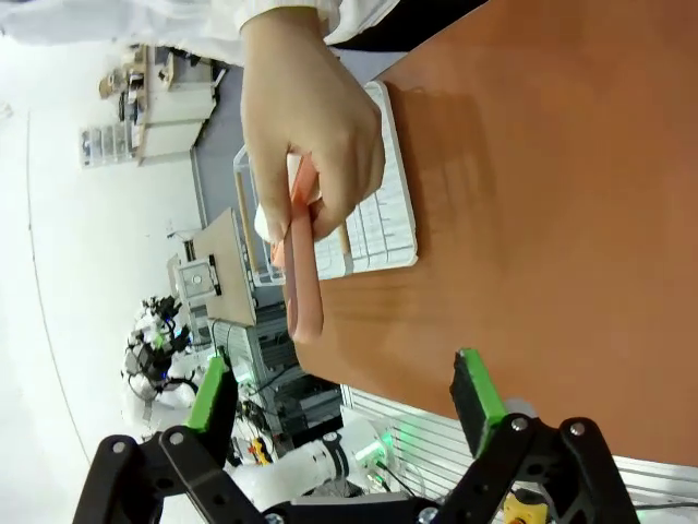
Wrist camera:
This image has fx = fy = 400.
### From this vantage point, how far off is the surface at (x=24, y=306)?
a: 1.78 m b: 3.80 m c: 8.11 m
b: 3.80 m

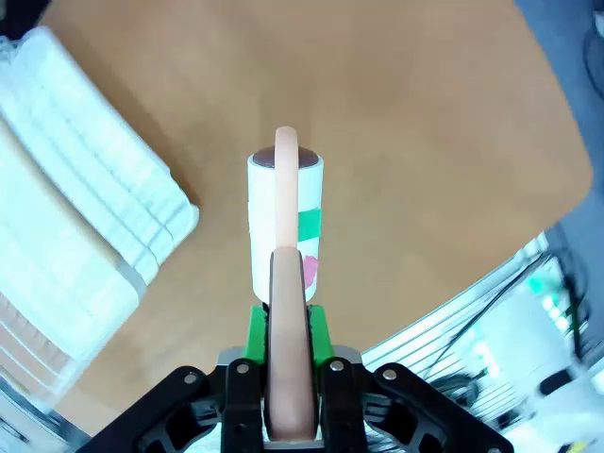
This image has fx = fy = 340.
### From this vantage point, how far off is the surface at (x=142, y=380)?
a: 0.55 m b: 1.17 m
a: 0.55 m

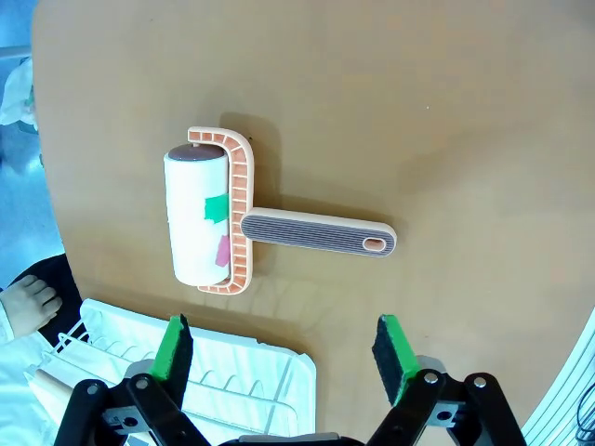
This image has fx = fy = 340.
### From this vantage point, how far off is the surface at (x=46, y=397)?
a: 1.23 m b: 0.56 m c: 0.12 m d: 0.25 m
d: 0.25 m

